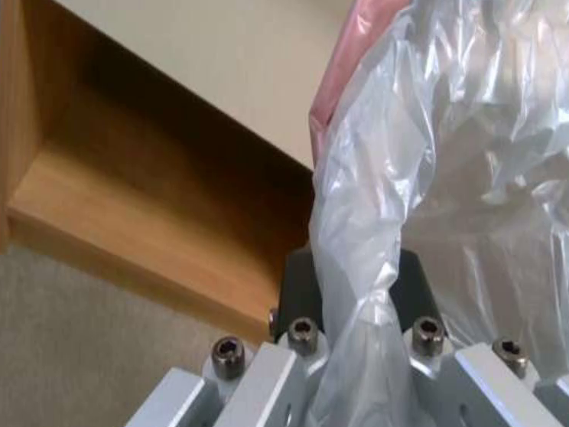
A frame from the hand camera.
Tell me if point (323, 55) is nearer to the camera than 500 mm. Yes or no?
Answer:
yes
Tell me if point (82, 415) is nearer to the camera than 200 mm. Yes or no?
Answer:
no
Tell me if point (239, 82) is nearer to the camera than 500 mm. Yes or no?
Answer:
yes
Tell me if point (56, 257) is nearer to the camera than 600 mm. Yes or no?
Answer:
yes
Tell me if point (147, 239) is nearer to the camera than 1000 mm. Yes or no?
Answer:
yes
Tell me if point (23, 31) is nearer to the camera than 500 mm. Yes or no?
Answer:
yes
